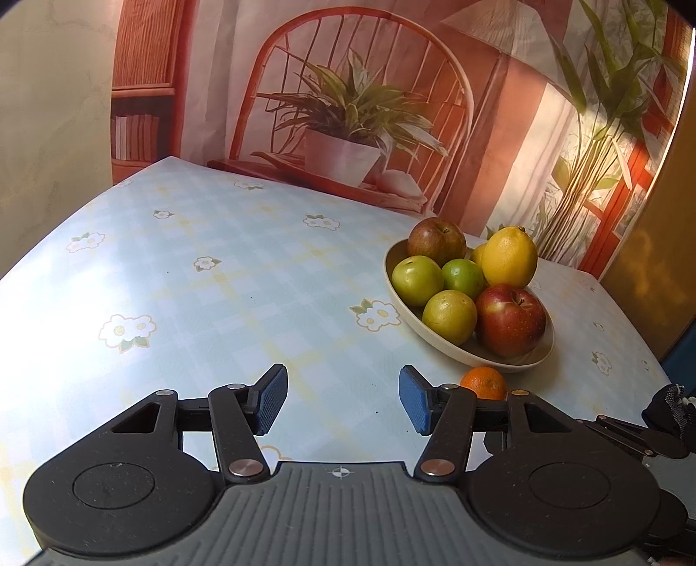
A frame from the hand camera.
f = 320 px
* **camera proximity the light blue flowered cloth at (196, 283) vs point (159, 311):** Point (159, 311).
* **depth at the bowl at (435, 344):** 246 millimetres.
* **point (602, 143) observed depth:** 456 millimetres.
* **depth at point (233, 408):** 87 millimetres.
